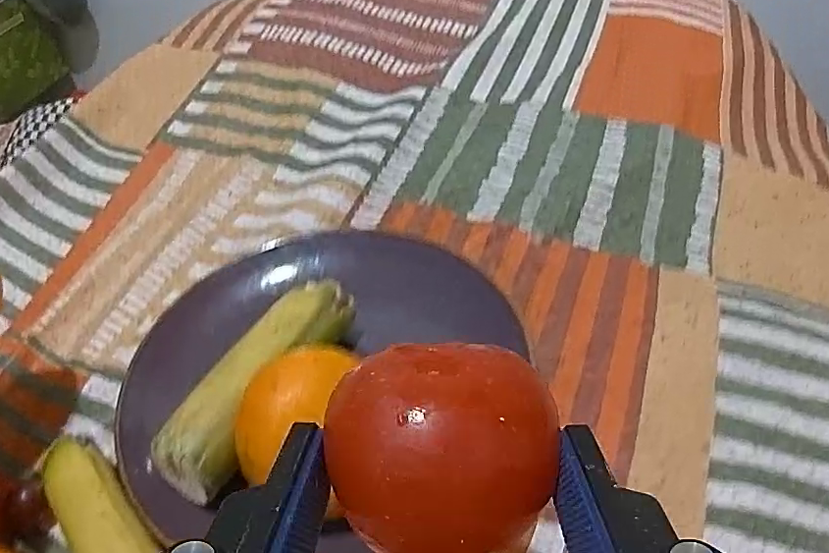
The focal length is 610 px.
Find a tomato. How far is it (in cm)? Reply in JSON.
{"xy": [441, 452], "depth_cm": 9.6}
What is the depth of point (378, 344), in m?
0.281
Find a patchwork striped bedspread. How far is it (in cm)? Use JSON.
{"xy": [650, 194], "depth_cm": 36.4}
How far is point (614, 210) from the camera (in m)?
0.359
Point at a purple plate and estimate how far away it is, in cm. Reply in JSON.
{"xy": [444, 283], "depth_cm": 29.7}
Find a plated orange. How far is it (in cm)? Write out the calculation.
Position in the image: (283, 406)
Edge pixels: (235, 450), (342, 347)
Size in pixels = √((342 − 235)² + (450 − 347)²) = 149 px
Actual size ≈ 5.5 cm
Depth = focal length × actual size ÷ size in pixels = 610 × 5.5 ÷ 149 = 22.5 cm
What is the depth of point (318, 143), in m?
0.418
